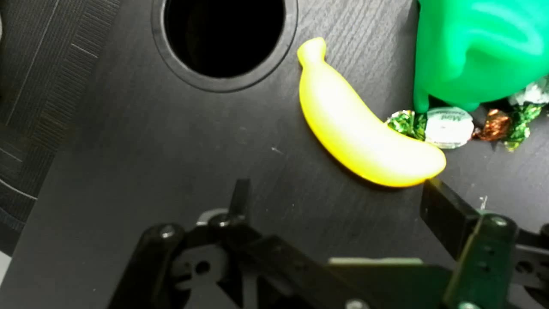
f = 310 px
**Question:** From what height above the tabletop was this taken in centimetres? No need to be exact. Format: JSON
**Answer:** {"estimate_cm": 19}

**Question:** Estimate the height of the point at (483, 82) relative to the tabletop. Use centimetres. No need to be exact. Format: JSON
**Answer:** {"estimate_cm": 5}

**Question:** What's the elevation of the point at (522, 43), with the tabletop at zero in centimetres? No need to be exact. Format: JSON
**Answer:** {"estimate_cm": 6}

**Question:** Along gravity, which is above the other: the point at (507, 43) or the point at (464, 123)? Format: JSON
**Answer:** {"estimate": "point at (507, 43)"}

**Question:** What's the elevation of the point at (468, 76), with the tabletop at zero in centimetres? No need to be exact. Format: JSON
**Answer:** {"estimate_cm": 5}

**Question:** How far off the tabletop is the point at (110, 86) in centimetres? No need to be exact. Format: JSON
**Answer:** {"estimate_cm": 0}

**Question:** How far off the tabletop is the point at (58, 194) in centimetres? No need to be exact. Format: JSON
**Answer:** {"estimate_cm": 0}

